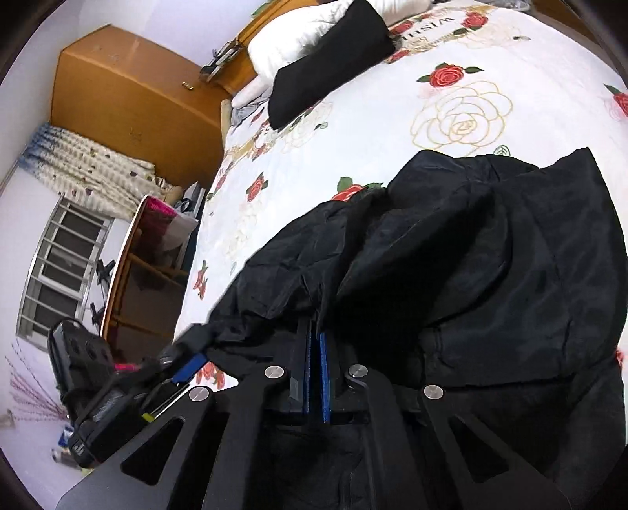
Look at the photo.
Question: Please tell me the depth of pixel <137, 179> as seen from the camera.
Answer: About 135.6 centimetres

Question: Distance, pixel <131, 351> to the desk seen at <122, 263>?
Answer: About 64.0 centimetres

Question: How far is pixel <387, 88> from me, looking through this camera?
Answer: About 42.3 centimetres

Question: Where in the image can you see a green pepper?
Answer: I can't see the green pepper here.

